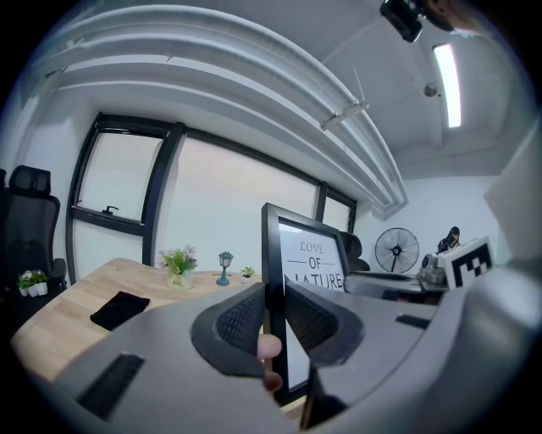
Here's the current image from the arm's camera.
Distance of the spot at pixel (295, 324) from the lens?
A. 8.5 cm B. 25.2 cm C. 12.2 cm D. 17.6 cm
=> A.
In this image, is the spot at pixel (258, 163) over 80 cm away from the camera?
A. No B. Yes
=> B.
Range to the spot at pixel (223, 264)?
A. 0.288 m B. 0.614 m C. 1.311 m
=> B.
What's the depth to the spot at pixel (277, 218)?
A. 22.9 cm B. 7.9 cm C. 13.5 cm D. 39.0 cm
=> C.
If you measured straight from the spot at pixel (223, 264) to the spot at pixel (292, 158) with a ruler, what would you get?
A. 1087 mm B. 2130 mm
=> A.
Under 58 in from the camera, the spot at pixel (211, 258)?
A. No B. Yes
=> B.
